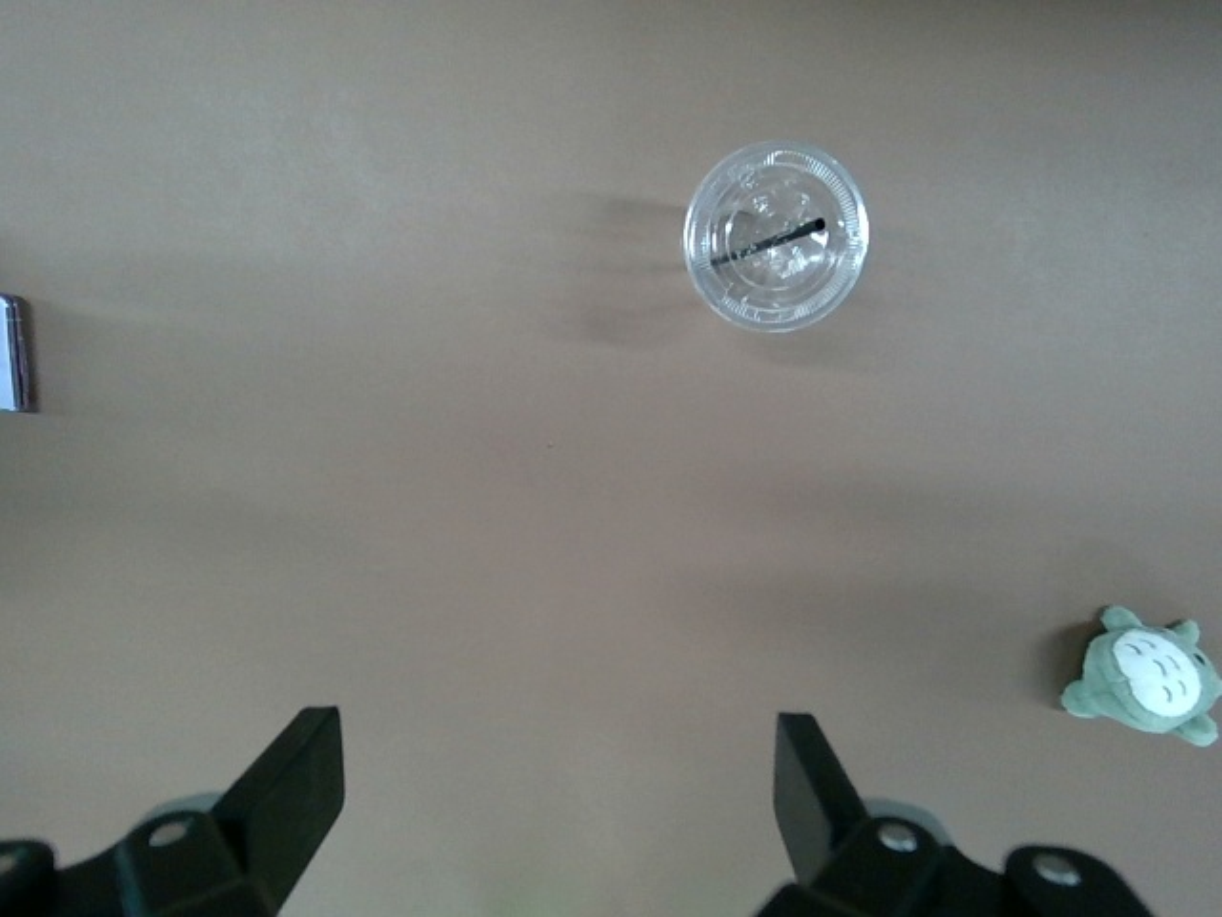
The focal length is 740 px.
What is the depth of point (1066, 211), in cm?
51.8
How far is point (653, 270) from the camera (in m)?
0.53
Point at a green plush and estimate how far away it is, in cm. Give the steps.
Position in the image: (1148, 677)
Edge pixels: (1136, 728), (1160, 630)
Size in the image = √((1160 - 1136)² + (728 - 630)²) = 101 px
True size ≈ 7.6 cm
Depth = focal length · true size / size in the image = 740 · 7.6 / 101 = 55.7 cm
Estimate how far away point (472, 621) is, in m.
0.59
